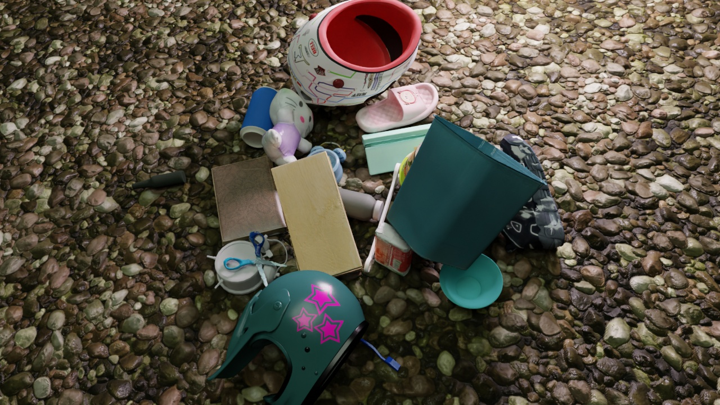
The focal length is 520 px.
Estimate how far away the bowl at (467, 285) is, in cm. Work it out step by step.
Edges: (439, 281), (503, 281)
Physical size ≈ 12.6 cm
Size in the image = 503 − 439 = 64 px
Distance = focal length × physical size / size in the image = 520 × 12.6 / 64 = 102.4 cm
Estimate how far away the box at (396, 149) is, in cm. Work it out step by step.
Edges: (362, 137), (430, 125)
Physical size ≈ 16.6 cm
Size in the image = √((430 − 362)² + (137 − 125)²) = 69 px
Distance = focal length × physical size / size in the image = 520 × 16.6 / 69 = 125.1 cm
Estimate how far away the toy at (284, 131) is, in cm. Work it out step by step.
Edges: (296, 93), (278, 165)
Physical size ≈ 17.6 cm
Size in the image = √((296 − 278)² + (165 − 93)²) = 74 px
Distance = focal length × physical size / size in the image = 520 × 17.6 / 74 = 123.7 cm
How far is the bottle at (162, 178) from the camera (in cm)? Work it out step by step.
Edges: (131, 187), (185, 176)
Physical size ≈ 13.1 cm
Size in the image = √((185 − 131)² + (187 − 176)²) = 55 px
Distance = focal length × physical size / size in the image = 520 × 13.1 / 55 = 123.9 cm
